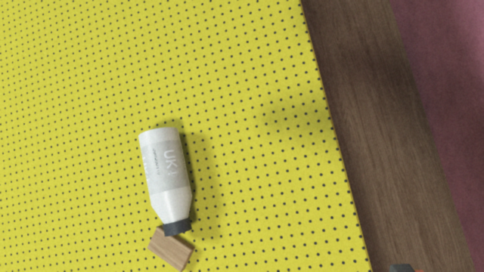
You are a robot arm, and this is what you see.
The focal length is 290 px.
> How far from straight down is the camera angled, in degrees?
16
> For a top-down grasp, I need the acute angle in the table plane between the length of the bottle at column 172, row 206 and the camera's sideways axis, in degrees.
76
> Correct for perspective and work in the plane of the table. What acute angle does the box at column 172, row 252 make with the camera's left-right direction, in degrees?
27
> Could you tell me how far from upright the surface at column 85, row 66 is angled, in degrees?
90
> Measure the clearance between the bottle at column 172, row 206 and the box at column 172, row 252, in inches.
0.3
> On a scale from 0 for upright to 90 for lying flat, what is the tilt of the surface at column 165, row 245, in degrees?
90
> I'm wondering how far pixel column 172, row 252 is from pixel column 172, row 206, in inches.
2.6
